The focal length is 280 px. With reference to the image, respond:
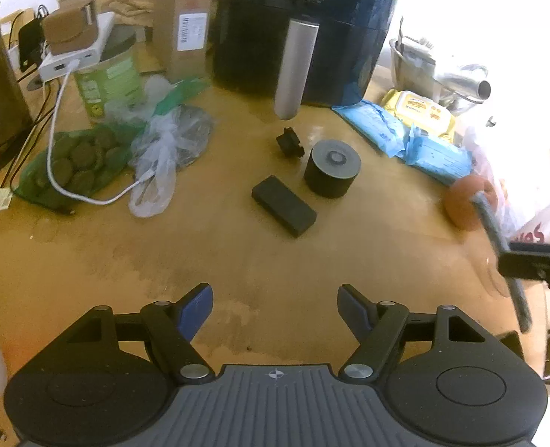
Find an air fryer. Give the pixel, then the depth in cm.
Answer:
(300,33), 24.5 cm

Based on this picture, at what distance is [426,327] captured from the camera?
8.5cm

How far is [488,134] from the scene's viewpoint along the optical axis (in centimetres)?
32.0

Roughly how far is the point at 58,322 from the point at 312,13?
16.93 inches

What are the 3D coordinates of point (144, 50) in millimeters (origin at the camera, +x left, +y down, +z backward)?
(267, -355, -440)

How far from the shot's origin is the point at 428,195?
346 millimetres

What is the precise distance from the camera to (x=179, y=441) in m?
0.038

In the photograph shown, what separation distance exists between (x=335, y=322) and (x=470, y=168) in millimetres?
334

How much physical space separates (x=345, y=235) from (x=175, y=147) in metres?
0.213

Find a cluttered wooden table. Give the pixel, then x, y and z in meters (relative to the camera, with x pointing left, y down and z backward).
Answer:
(241, 246), at (0.032, 0.022, -0.266)

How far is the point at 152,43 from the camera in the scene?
18.02 inches

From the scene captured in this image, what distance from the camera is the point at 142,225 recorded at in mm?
258

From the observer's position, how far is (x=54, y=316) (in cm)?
19.4

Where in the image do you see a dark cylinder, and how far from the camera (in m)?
[332, 168], 0.284 m

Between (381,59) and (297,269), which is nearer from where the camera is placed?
(297,269)

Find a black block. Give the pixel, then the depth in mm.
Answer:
(284, 205), 274 mm

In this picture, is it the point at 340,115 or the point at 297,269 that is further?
the point at 340,115

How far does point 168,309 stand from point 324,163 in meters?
0.230

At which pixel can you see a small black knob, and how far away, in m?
[290, 142], 0.310 m

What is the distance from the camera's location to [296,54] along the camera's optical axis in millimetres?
265

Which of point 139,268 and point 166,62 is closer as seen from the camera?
point 139,268

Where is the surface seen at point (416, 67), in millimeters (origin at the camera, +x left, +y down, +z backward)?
(-237, -264, -368)
